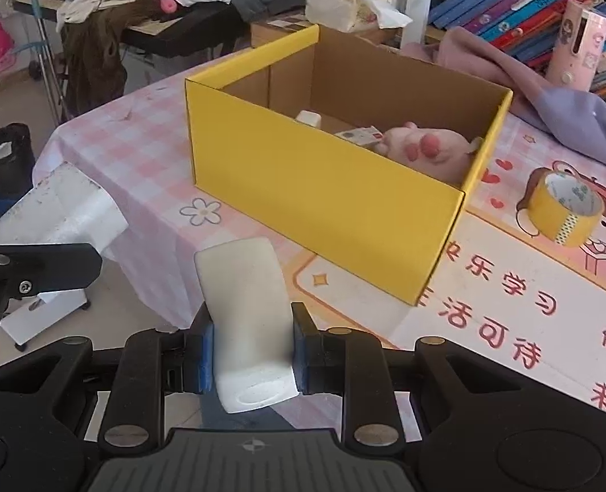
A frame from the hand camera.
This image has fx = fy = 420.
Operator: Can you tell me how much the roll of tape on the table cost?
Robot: I can't tell what the tape cost just from looking at it.
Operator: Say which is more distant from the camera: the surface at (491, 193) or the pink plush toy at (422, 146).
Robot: The surface at (491, 193)
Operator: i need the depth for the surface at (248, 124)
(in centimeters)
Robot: 31.4 cm
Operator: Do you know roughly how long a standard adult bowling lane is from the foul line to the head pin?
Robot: It's about 18 metres, or 60 feet.
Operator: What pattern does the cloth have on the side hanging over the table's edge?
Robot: It has a pink and white checked pattern with a flower outline on it.
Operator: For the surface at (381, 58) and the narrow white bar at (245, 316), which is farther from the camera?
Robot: The surface at (381, 58)
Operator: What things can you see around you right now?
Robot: A yellow box, a pink pig toy, a roll of tape, a white object in my gripper, books and a tablecloth.
